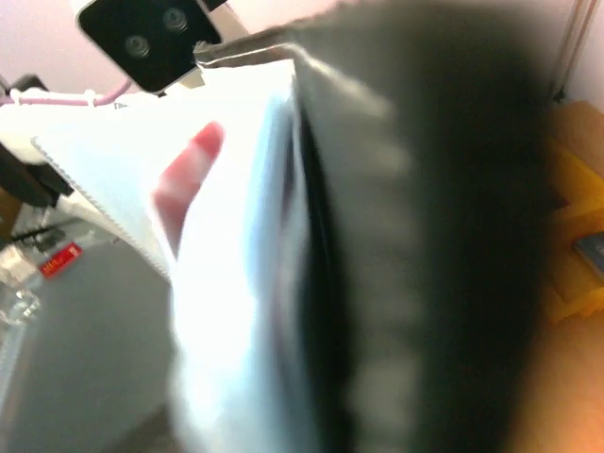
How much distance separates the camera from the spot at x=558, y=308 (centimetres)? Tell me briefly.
Roughly 48.1 centimetres.

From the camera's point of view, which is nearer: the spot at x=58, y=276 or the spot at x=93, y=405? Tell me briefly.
Looks like the spot at x=93, y=405.

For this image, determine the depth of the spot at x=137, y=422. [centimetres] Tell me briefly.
55.3 centimetres.

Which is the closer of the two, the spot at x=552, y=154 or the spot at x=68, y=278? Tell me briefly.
The spot at x=552, y=154, I think.

